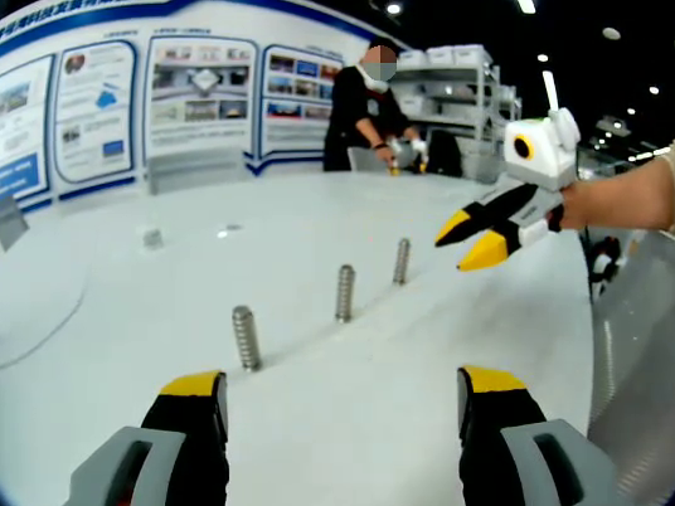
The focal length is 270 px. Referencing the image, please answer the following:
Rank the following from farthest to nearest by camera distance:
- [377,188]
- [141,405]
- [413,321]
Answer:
1. [377,188]
2. [413,321]
3. [141,405]

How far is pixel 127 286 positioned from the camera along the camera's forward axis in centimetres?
27.4

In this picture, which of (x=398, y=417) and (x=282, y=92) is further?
(x=282, y=92)

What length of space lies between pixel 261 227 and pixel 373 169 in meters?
1.210

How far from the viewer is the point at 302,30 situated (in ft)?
6.237

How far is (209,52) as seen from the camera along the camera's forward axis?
4.878 feet

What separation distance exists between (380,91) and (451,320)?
1.548m

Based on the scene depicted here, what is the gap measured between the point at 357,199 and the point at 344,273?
55.6 cm

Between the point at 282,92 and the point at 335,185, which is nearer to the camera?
the point at 335,185

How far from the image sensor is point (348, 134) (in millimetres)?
1454

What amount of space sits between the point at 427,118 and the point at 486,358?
2.541 metres

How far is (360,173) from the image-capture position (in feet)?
4.600

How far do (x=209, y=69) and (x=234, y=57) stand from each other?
0.819ft

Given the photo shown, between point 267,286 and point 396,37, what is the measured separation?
3861mm

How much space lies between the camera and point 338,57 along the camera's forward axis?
2.286 metres

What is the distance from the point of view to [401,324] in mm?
258

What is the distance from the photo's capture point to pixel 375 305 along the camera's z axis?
0.288m

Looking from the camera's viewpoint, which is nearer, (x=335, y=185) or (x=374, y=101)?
(x=335, y=185)

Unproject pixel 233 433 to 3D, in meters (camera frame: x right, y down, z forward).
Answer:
(-0.068, 0.119, 0.137)

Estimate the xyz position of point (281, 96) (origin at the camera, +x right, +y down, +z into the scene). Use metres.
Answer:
(-0.507, -1.413, 2.082)

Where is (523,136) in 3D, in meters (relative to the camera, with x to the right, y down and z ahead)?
(0.178, -0.111, 0.193)

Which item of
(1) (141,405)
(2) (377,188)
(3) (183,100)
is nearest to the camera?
(1) (141,405)

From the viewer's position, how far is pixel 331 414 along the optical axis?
6.33 inches
